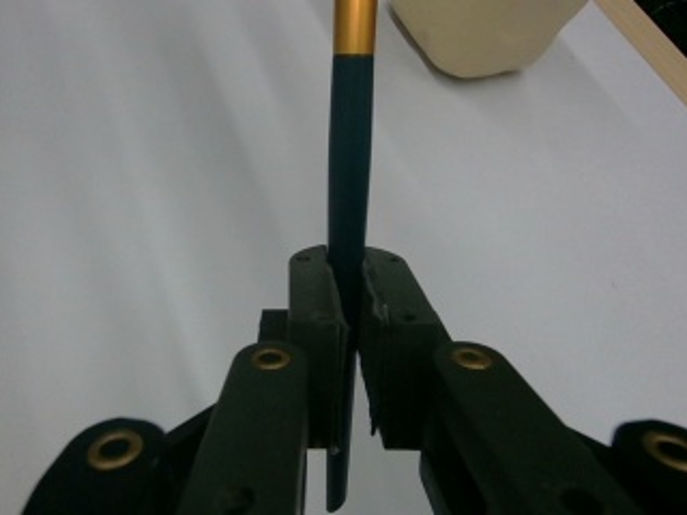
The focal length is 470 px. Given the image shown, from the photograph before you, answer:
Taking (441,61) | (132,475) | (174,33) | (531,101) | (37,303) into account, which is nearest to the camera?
(132,475)

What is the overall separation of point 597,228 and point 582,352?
7.7 centimetres

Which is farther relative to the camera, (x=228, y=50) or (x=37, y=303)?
(x=228, y=50)

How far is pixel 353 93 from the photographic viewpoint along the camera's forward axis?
7.1 centimetres

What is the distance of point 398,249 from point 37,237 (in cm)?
14.5

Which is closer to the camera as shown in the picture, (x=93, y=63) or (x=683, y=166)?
(x=93, y=63)

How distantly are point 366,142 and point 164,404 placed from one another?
0.392ft

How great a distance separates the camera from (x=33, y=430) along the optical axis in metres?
0.14

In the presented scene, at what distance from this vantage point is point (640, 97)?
13.17 inches

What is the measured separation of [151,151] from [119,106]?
0.03 metres

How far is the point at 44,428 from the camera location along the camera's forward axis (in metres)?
0.14

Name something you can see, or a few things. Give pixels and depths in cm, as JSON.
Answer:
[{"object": "pencil", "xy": [348, 140], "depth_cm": 7.4}, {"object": "beige cup", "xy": [481, 33], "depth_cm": 24.6}]

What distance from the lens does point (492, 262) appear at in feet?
0.74

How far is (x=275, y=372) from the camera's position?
64 mm

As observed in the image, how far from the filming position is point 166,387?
0.502 ft

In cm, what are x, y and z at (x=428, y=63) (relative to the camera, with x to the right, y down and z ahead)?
(4.9, -11.5, 27.9)

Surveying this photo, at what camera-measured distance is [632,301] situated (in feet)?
0.79

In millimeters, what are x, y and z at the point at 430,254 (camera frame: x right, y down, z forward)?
(38, -1, 215)
